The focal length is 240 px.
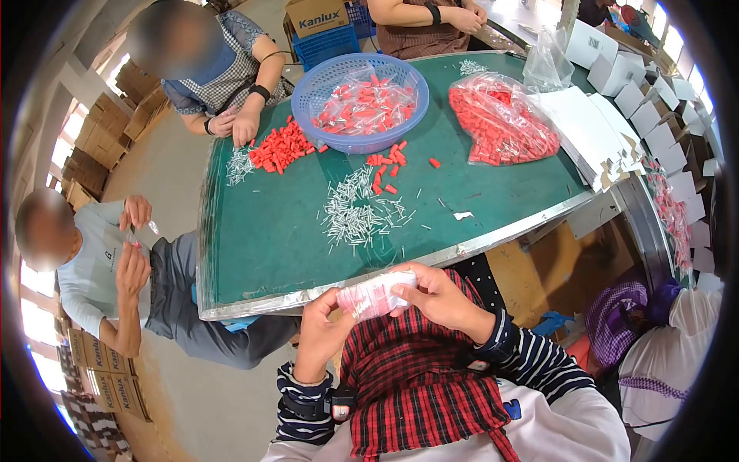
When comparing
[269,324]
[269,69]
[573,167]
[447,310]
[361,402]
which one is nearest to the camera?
[447,310]

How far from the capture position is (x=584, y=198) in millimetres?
361

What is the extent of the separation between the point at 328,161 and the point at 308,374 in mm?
414

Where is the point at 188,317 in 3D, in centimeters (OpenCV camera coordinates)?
(-62.8, 32.8, 59.4)

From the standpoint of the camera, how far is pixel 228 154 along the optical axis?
0.584 meters

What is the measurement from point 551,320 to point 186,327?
145.2cm

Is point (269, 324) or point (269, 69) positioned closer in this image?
point (269, 69)

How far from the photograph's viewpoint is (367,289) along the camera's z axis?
0.296 metres

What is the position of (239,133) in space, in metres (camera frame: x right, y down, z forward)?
(-0.344, -0.235, 0.525)

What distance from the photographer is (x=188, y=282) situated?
2.168 ft

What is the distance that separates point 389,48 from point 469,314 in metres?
0.883

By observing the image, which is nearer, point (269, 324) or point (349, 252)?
point (349, 252)

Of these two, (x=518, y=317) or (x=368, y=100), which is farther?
(x=518, y=317)

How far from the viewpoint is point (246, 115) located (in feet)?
1.717

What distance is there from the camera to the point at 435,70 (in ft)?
1.866

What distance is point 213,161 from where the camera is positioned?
589 millimetres

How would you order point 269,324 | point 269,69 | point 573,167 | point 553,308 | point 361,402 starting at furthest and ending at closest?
1. point 553,308
2. point 269,324
3. point 269,69
4. point 573,167
5. point 361,402

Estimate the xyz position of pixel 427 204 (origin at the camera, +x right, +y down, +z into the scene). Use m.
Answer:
(0.105, -0.033, 0.424)

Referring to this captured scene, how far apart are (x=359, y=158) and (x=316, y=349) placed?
1.215 ft

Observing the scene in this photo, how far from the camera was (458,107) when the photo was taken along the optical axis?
0.465 m

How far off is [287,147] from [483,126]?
1.445 ft

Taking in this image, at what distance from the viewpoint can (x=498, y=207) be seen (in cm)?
39.3

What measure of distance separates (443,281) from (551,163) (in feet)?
1.308
